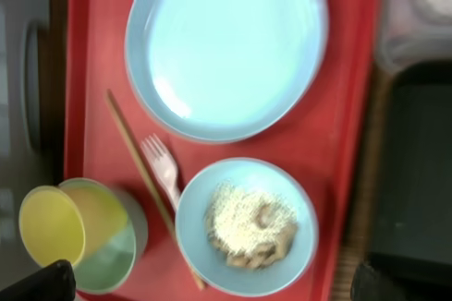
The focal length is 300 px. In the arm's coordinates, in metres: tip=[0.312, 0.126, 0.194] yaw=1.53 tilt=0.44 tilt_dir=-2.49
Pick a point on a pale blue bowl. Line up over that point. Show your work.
Pale blue bowl: pixel (250, 174)
Going straight down, the gripper lands at: (271, 186)
Gap right in the image ≈ -0.017 m
Gap up in the image ≈ 0.011 m
Image right, in the arm's axes = (cos(yaw), sin(yaw)) = (cos(1.53), sin(1.53)) = (0.041, 0.999)
Image up, in the arm's axes = (-sin(yaw), cos(yaw)) = (-0.999, 0.041)
Move = gap right × image right + gap up × image up = -0.017 × (0.041, 0.999) + 0.011 × (-0.999, 0.041) = (-0.012, -0.017) m
Target = tip + move = (0.312, 0.126) + (-0.012, -0.017) = (0.300, 0.109) m
Length of the move = √((-0.012)² + (-0.017)²) = 0.021 m
Lined up before the move (within 0.02 m)? 0.021 ≥ 0.02, so no
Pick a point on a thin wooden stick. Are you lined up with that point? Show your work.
Thin wooden stick: pixel (117, 114)
Going straight down, the gripper lands at: (271, 186)
Gap right in the image ≈ -0.170 m
Gap up in the image ≈ 0.067 m
Image right, in the arm's axes = (cos(yaw), sin(yaw)) = (cos(1.53), sin(1.53)) = (0.041, 0.999)
Image up, in the arm's axes = (-sin(yaw), cos(yaw)) = (-0.999, 0.041)
Move = gap right × image right + gap up × image up = -0.170 × (0.041, 0.999) + 0.067 × (-0.999, 0.041) = (-0.074, -0.167) m
Target = tip + move = (0.312, 0.126) + (-0.074, -0.167) = (0.238, -0.041) m
Length of the move = √((-0.074)² + (-0.167)²) = 0.183 m
Lined up (within 0.02 m)? 0.183 ≥ 0.02, so no
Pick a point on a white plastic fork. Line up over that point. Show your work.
White plastic fork: pixel (156, 152)
Going straight down, the gripper lands at: (271, 186)
Gap right in the image ≈ -0.120 m
Gap up in the image ≈ 0.027 m
Image right, in the arm's axes = (cos(yaw), sin(yaw)) = (cos(1.53), sin(1.53)) = (0.041, 0.999)
Image up, in the arm's axes = (-sin(yaw), cos(yaw)) = (-0.999, 0.041)
Move = gap right × image right + gap up × image up = -0.120 × (0.041, 0.999) + 0.027 × (-0.999, 0.041) = (-0.032, -0.119) m
Target = tip + move = (0.312, 0.126) + (-0.032, -0.119) = (0.280, 0.007) m
Length of the move = √((-0.032)² + (-0.119)²) = 0.123 m
Lined up before the move (within 0.02 m)? 0.123 ≥ 0.02, so no
